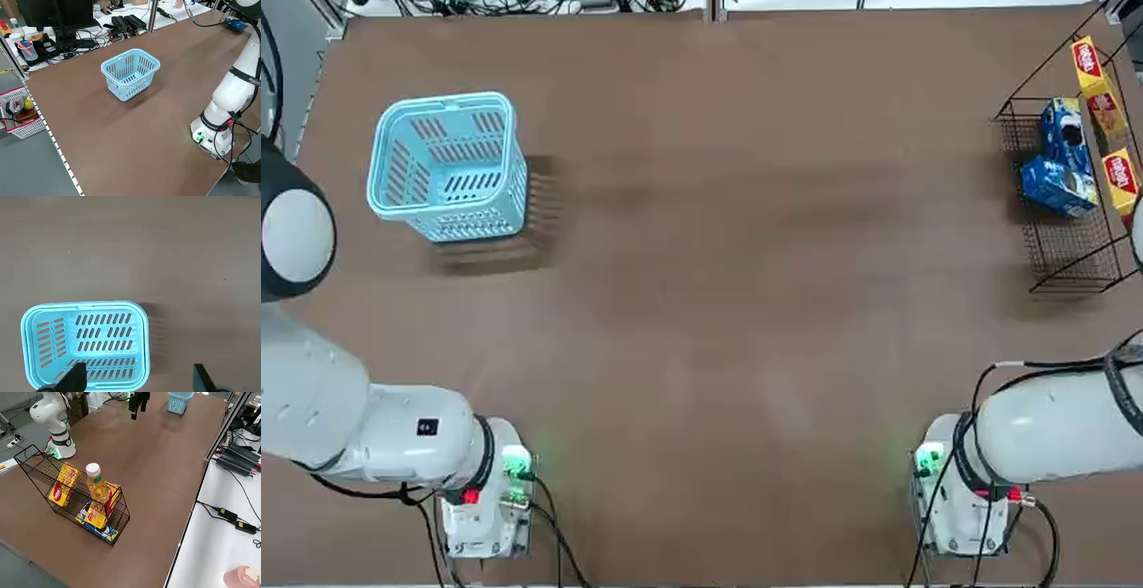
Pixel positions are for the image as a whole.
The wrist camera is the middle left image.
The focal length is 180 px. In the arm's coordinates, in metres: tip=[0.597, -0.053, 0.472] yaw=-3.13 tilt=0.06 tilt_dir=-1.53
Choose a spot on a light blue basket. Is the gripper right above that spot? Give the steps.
Light blue basket: at (145, 333)
Spot straight below the gripper: (150, 312)
Gap right in the picture ≈ -0.010 m
Gap up in the picture ≈ -0.035 m
Picture right, in the arm's axes = (cos(yaw), sin(yaw)) = (cos(-3.13), sin(-3.13)) = (-1.000, -0.012)
Picture up, in the arm's axes = (-sin(yaw), cos(yaw)) = (0.012, -1.000)
Move = gap right × picture right + gap up × picture up = -0.010 × (-1.000, -0.012) + (-0.035) × (0.012, -1.000) = (0.010, 0.035) m
New position = tip + move = (0.597, -0.053) + (0.010, 0.035) = (0.607, -0.018) m
Distance to move = √(0.010² + 0.035²) = 0.036 m
Lined up (within 0.02 m)? 0.036 ≥ 0.02, so no
